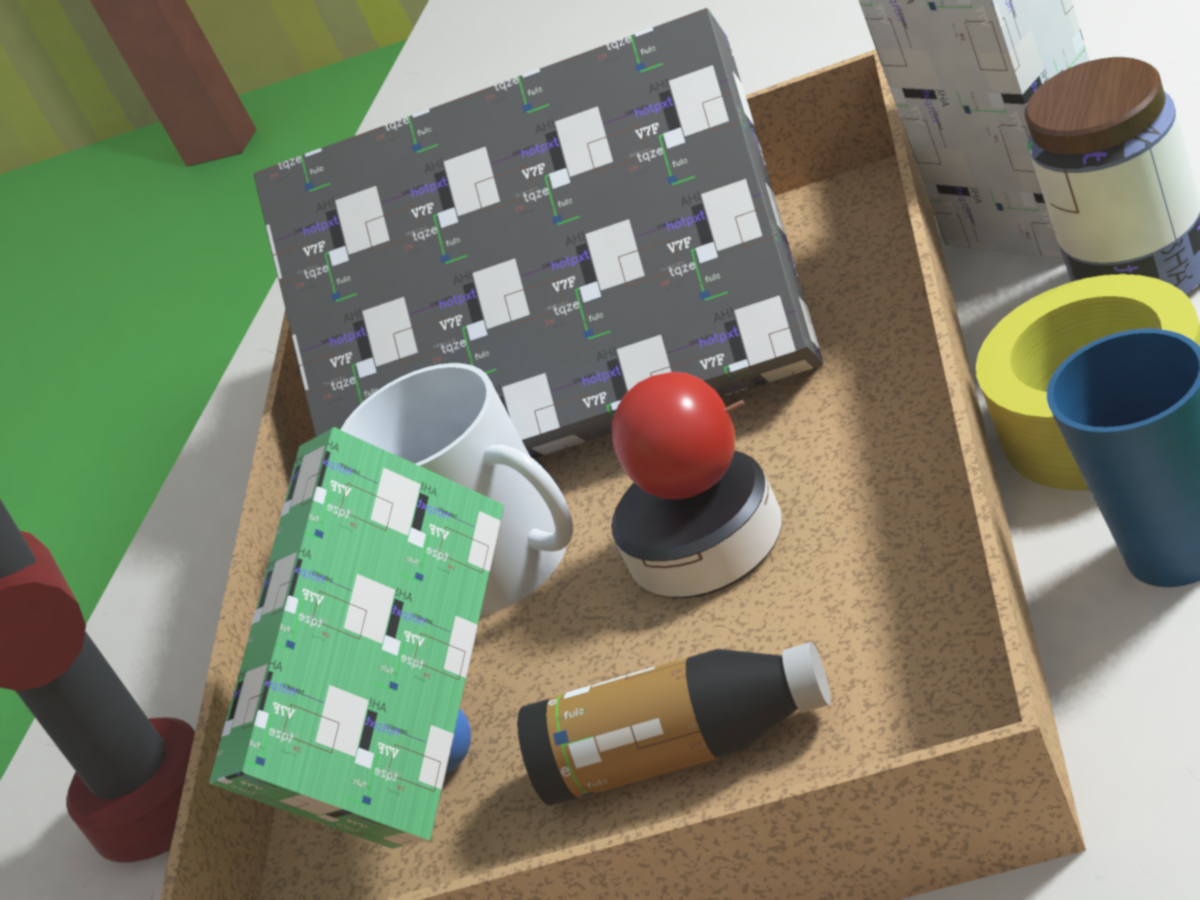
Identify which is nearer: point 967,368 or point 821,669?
point 821,669

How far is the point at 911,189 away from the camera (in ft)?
3.965

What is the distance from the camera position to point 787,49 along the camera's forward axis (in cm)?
156.0

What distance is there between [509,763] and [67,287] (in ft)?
8.812

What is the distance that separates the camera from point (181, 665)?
1.260m

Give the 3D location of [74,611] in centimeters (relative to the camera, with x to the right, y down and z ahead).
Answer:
(-25.4, 7.8, 106.0)

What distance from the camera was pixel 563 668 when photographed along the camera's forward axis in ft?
3.681

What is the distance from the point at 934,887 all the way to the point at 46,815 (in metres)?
0.523

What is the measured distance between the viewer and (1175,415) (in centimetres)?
93.7

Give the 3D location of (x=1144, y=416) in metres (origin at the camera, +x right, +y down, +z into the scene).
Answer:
(0.250, -0.015, 1.010)

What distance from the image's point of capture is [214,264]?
3457 millimetres

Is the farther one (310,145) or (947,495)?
(310,145)

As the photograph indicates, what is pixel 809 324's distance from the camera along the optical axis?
4.041 ft

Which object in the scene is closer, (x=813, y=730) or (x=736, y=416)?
(x=813, y=730)

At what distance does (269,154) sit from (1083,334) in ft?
8.958

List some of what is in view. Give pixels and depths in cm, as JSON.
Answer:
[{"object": "jar", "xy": [1116, 172], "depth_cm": 111.1}, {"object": "box", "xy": [547, 241], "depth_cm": 123.9}]

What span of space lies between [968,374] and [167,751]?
0.462m

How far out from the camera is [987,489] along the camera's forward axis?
1012 mm
